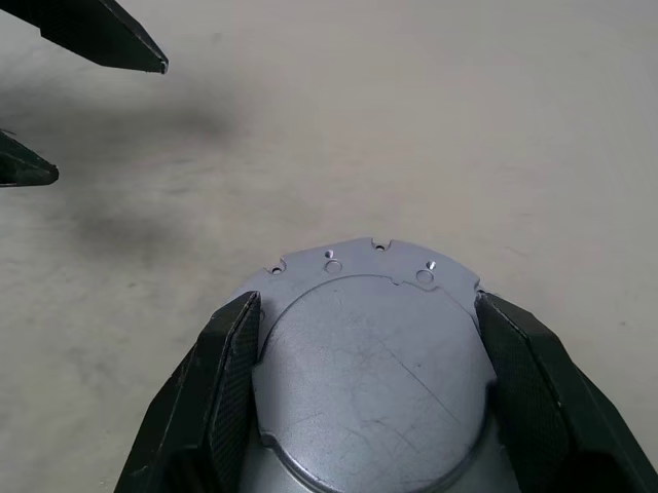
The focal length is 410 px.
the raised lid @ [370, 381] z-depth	0.088 meters
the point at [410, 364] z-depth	0.090 meters
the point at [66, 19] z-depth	0.151 meters
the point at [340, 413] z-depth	0.084 meters
